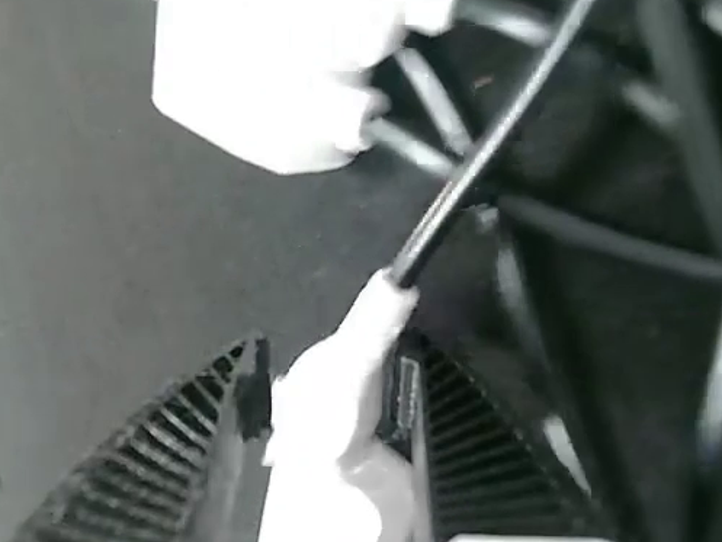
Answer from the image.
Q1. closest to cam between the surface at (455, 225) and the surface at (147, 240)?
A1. surface at (455, 225)

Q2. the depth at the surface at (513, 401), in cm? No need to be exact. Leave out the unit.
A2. 13

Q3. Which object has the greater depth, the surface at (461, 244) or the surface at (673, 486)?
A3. surface at (461, 244)

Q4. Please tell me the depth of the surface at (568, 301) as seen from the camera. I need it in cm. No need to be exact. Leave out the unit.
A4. 12

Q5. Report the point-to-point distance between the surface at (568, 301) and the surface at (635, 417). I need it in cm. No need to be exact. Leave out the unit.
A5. 2

